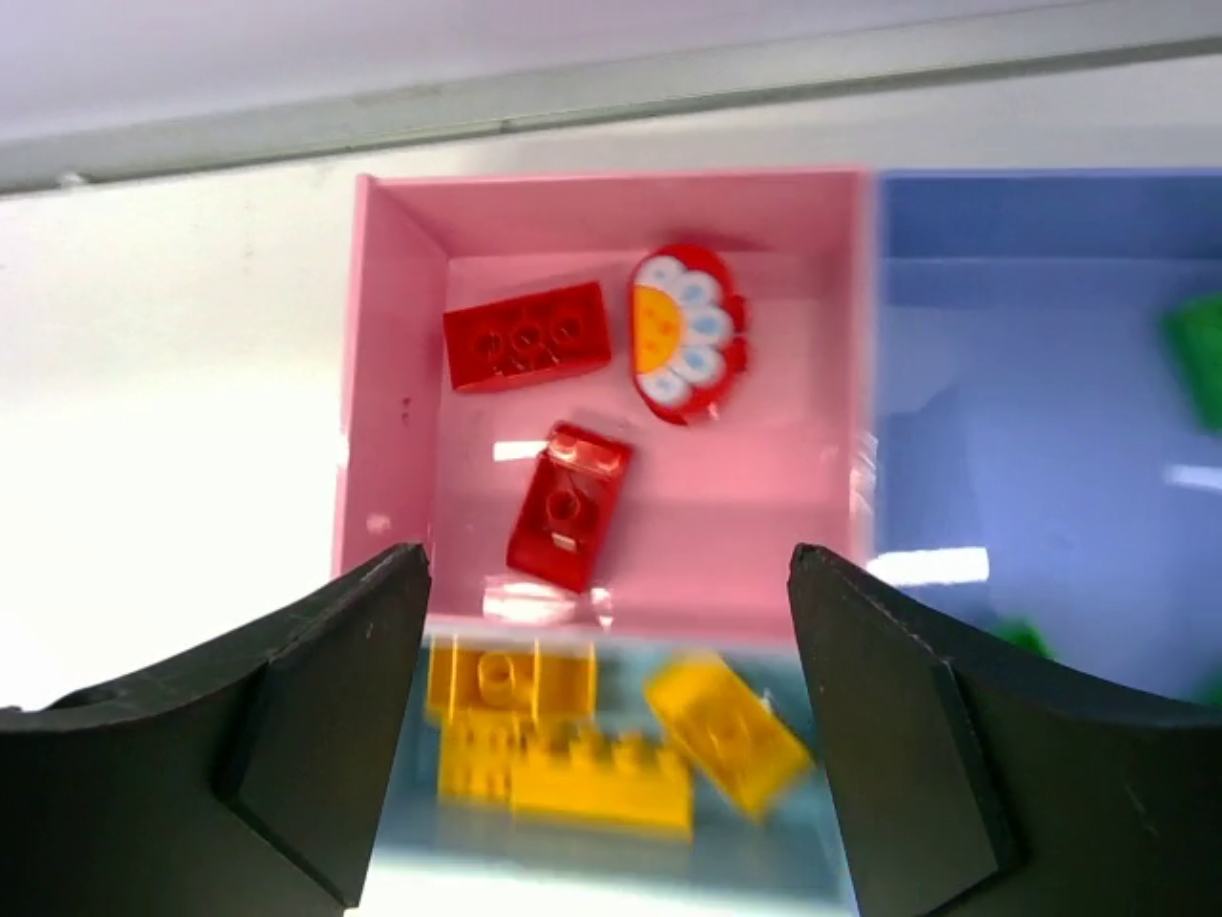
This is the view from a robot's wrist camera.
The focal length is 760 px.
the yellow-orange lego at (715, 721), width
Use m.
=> ~0.032 m.
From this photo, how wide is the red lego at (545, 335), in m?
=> ~0.034 m.
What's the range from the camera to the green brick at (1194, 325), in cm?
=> ~25.8 cm.
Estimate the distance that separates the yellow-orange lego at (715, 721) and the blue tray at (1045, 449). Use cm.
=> ~15.8 cm.
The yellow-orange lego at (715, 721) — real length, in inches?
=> ~2.2 in.
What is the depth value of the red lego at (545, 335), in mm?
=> ~289 mm.
